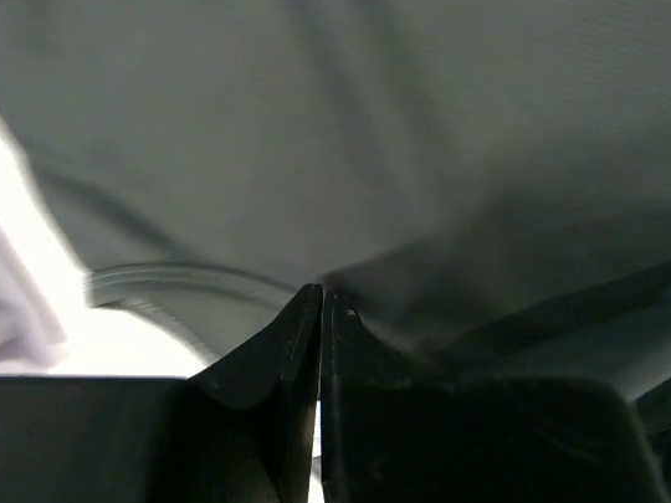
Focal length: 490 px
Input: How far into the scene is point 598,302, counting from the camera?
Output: Roughly 129 millimetres from the viewpoint.
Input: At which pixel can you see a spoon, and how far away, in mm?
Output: The camera can't see the spoon from here.
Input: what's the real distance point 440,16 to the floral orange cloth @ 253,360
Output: I don't see the floral orange cloth anywhere in the frame.
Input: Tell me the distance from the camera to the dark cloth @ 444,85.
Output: About 120 millimetres.
